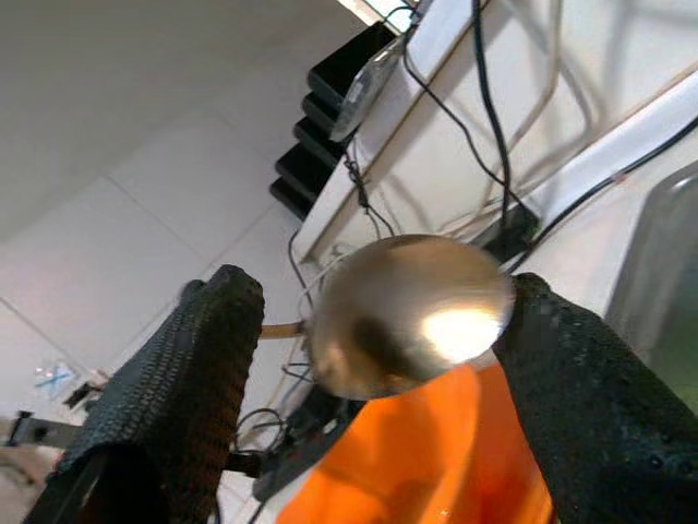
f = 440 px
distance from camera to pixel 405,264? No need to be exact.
roughly 95 mm
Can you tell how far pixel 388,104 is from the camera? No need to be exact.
roughly 494 mm
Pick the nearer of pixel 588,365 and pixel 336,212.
pixel 588,365
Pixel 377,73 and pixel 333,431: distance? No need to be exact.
roughly 432 mm
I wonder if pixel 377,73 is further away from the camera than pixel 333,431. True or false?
false
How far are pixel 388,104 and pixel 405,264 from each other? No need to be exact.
roughly 437 mm
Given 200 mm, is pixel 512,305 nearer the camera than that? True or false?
true
